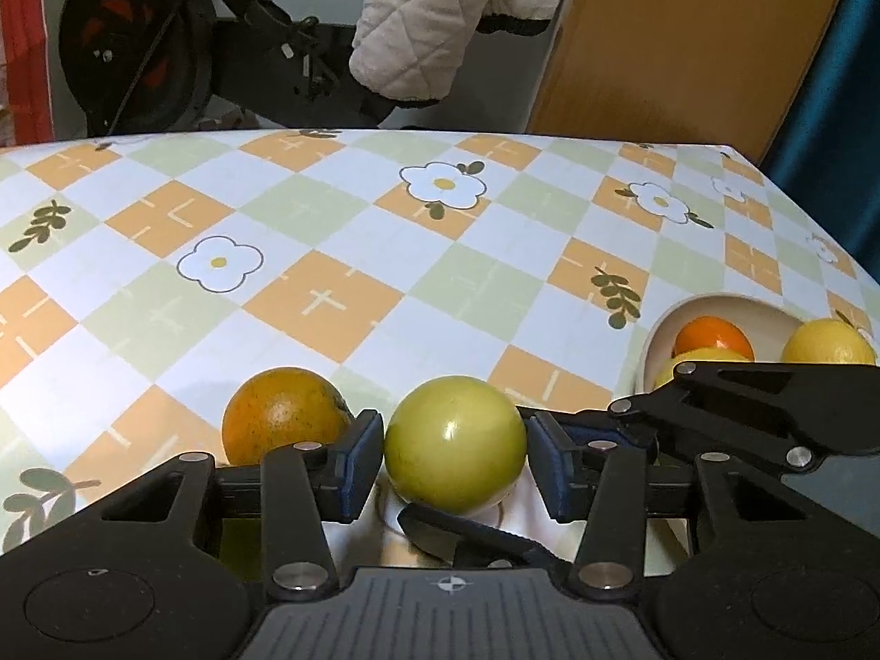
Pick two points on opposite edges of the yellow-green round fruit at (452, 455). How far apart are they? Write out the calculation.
True size: about 4.1 cm
Opposite edges: (437, 509), (475, 378)
Apparent size = sqrt((475 - 437)^2 + (509 - 378)^2) = 136 px
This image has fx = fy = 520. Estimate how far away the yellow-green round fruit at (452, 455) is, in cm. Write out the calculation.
Distance = focal length * true size / apparent size = 520 * 4.1 / 136 = 15.7 cm
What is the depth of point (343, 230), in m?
0.277
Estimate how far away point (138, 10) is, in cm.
80.0
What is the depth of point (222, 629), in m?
0.045
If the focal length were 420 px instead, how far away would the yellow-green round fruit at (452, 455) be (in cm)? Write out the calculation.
Distance = focal length * true size / apparent size = 420 * 4.1 / 136 = 12.7 cm
